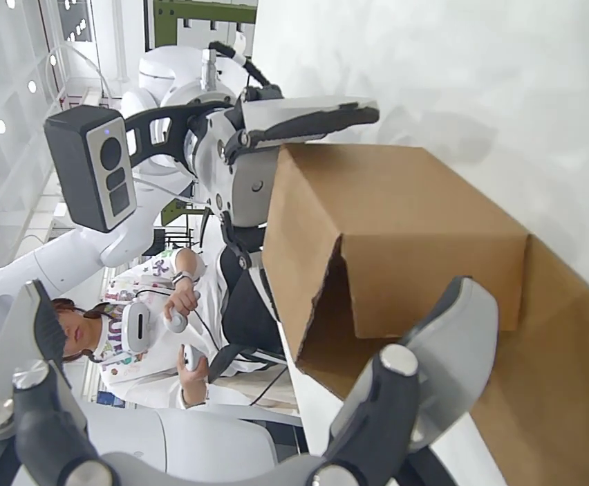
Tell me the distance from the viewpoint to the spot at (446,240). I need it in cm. 13
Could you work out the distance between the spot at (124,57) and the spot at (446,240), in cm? 748
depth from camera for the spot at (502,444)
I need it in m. 0.14
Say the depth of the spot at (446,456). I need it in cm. 18
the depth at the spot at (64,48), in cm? 567
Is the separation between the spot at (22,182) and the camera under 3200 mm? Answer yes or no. no
